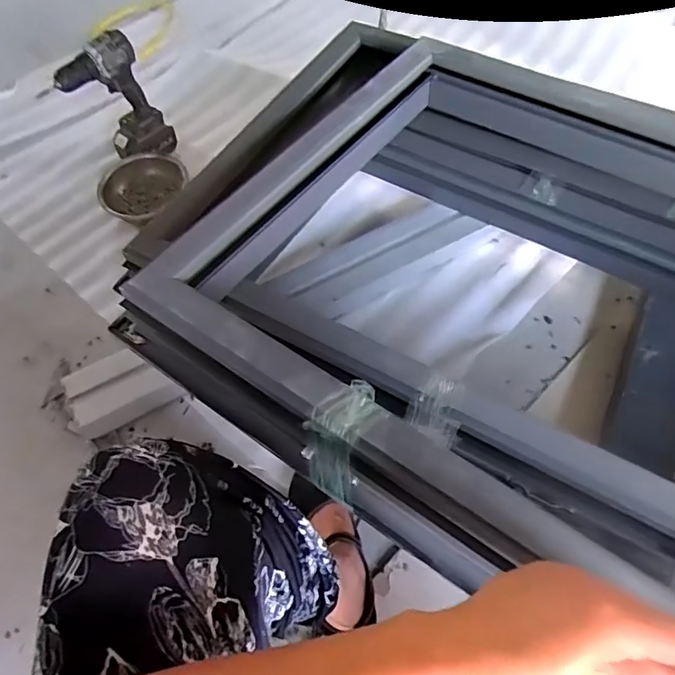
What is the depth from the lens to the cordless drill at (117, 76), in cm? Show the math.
Edge pixels: (81, 51), (170, 153)
True size parallel to the image plane ≈ 26.6 cm
Apparent size = sqrt((170 - 81)^2 + (153 - 51)^2) = 135 px
Focal length ≈ 530 px
Depth = focal length * true size / apparent size = 530 * 26.6 / 135 = 104.4 cm
